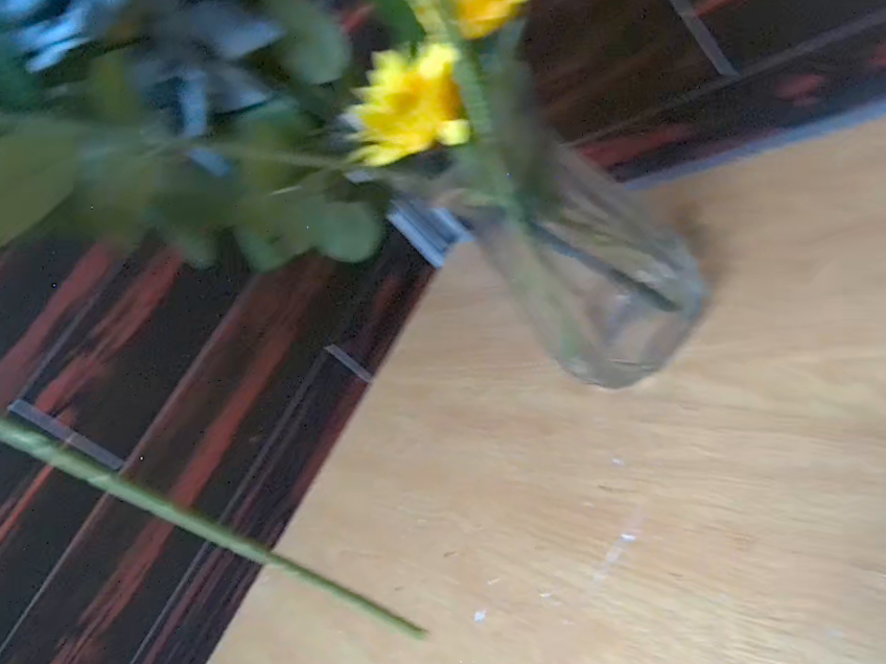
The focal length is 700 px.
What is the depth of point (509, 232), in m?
0.401
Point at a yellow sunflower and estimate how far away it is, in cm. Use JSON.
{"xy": [407, 114], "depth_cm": 36.2}
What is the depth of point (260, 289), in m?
0.781
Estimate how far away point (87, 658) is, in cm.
70.1
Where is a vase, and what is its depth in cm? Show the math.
Location: (603, 275)
Edge pixels: (517, 305), (639, 198)
Size in the image = sqrt((639 - 517)^2 + (305 - 198)^2) = 162 px
Real size: about 9.2 cm
Depth = focal length * real size / size in the image = 700 * 9.2 / 162 = 39.8 cm
